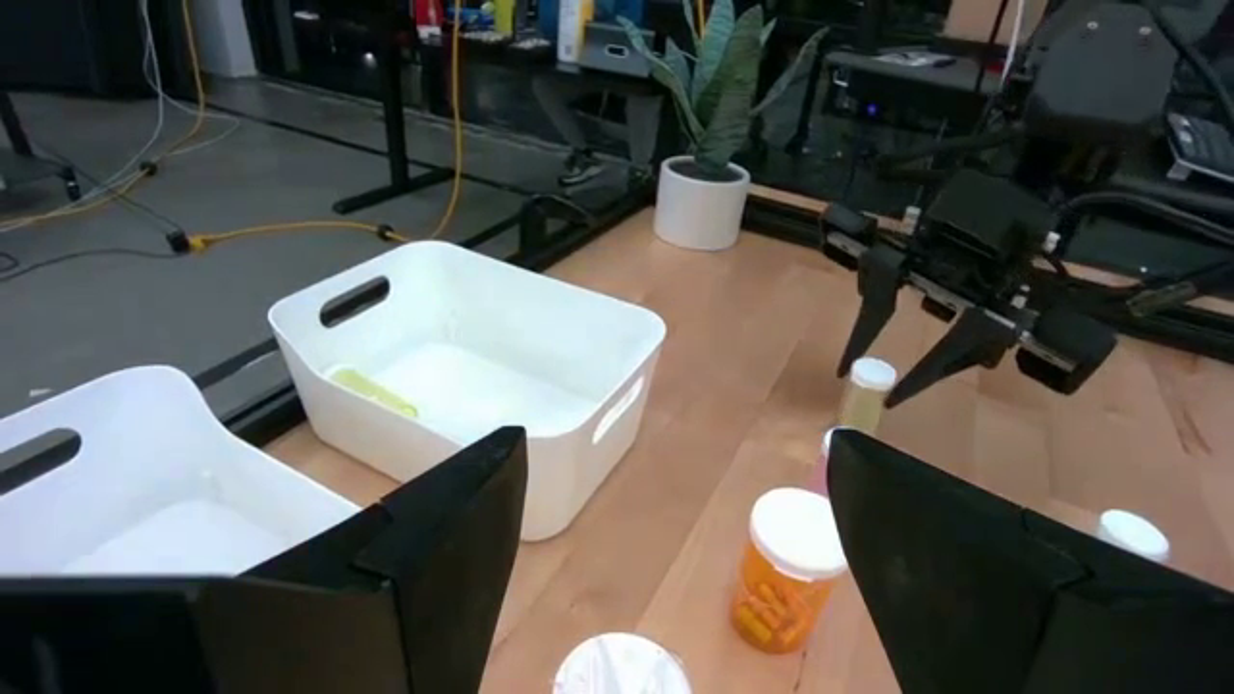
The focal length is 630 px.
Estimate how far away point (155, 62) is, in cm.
357.4
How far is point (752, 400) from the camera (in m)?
0.45
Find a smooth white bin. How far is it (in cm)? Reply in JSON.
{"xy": [498, 346], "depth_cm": 44.1}
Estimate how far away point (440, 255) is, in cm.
42.5
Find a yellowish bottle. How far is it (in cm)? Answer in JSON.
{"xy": [872, 376], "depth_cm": 37.7}
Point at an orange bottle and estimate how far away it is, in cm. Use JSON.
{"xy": [795, 565], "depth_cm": 24.8}
